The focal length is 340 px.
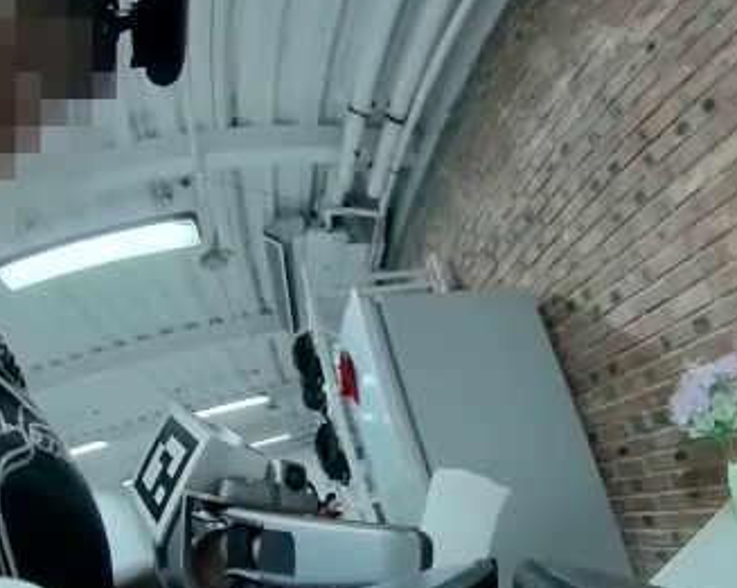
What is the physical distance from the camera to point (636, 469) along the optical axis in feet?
2.227

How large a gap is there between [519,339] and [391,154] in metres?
1.282

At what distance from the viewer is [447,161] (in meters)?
1.767

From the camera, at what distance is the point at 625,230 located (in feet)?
2.489

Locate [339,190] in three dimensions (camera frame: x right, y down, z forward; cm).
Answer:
(-18.1, -59.4, 209.0)

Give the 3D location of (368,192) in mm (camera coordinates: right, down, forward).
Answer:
(-15, -587, 2084)

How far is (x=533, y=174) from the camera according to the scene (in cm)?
113.3

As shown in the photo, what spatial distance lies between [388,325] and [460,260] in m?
0.899

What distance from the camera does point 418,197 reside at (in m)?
2.158

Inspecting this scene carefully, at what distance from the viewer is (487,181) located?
141.2 centimetres

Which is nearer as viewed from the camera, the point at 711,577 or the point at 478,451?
the point at 711,577

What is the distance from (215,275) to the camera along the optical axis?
309.3 cm

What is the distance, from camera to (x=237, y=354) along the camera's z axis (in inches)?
150.52

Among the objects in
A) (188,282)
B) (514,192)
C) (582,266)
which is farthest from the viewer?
(188,282)

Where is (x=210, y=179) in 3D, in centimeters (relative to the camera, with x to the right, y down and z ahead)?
(-101.0, -73.6, 227.5)

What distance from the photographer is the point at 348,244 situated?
254.0 centimetres

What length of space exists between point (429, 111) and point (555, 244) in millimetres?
1206

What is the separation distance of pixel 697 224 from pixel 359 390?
101.0cm

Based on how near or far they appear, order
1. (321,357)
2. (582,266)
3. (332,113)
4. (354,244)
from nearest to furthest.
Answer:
(582,266) → (321,357) → (332,113) → (354,244)

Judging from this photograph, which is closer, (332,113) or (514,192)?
(514,192)

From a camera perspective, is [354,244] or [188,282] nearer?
[354,244]

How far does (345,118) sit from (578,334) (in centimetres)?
183.7

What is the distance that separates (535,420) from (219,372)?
153.34 inches
